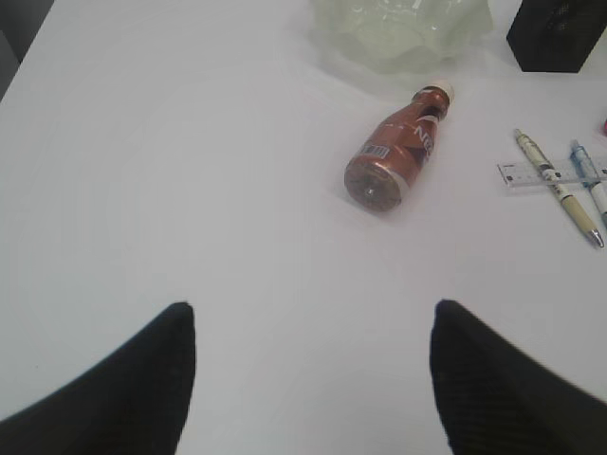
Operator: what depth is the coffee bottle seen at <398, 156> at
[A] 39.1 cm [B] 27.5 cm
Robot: A
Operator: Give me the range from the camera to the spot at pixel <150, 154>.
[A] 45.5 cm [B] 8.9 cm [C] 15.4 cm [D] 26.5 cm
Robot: A
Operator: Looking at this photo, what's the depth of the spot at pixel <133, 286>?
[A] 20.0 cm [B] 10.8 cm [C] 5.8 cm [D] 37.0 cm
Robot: D
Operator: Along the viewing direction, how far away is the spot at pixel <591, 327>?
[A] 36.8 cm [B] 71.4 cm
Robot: A
